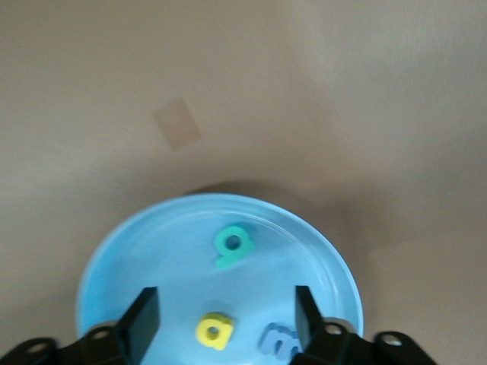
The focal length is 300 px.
Relative to the jaws, the side-to-side position of the blue plate at <138, 252> is 64 mm left.
In the camera picture, the vertical way to aim at the blue plate at <138, 252> is up.
The distance from the camera to the blue plate at <138, 252> is 202 mm.
